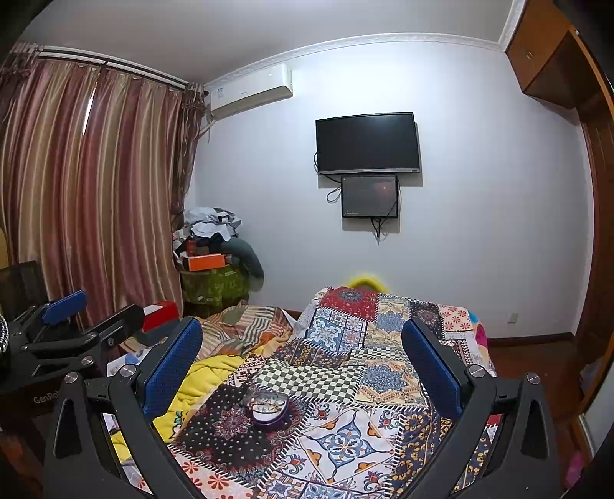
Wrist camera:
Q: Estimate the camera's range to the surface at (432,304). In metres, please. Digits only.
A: 0.93
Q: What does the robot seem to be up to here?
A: Possibly tidying a bedroom
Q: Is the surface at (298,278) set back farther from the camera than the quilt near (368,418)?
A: yes
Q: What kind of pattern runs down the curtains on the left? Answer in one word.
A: Stripes
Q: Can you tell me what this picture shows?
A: Black gripper fingers with blue pads reach toward a bed with a colourful patchwork cover, in a room with striped curtains, a wall-mounted screen and an air conditioner.
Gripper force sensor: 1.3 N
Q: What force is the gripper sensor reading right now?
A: 1.3 N
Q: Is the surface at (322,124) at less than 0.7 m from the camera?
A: no
